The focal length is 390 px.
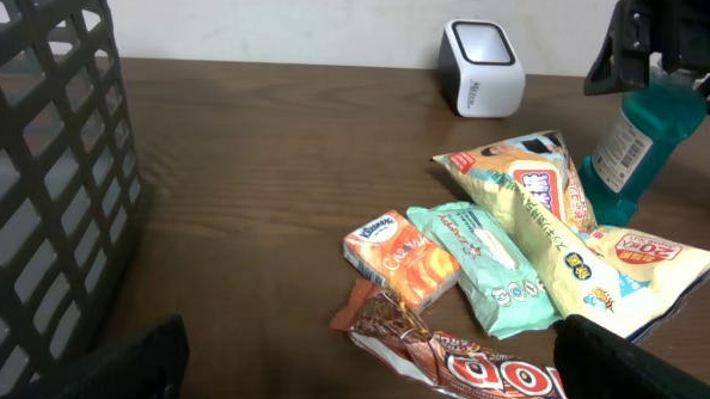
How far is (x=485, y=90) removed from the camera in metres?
0.478

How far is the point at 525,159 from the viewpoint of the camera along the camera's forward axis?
0.331 metres

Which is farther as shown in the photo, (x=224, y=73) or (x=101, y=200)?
(x=224, y=73)

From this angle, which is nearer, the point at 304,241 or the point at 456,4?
the point at 304,241

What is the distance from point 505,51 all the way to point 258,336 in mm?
452

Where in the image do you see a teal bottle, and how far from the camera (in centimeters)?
(635, 132), 29.9 centimeters

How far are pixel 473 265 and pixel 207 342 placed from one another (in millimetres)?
187

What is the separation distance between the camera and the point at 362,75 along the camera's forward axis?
1.891ft

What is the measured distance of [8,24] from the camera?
0.143 metres

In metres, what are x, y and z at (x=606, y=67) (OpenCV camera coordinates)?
(0.198, -0.104, 0.296)

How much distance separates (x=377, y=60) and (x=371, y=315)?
460mm

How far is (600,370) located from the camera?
2.94 inches

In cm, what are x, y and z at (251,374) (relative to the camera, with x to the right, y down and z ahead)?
(-6.3, 10.7, 23.7)

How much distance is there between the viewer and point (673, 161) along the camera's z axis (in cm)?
46.2

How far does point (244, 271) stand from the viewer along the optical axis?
29.5 centimetres

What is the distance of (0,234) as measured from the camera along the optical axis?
5.99 inches

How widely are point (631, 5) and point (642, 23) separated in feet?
0.047

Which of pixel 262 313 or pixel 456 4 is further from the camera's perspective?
pixel 456 4
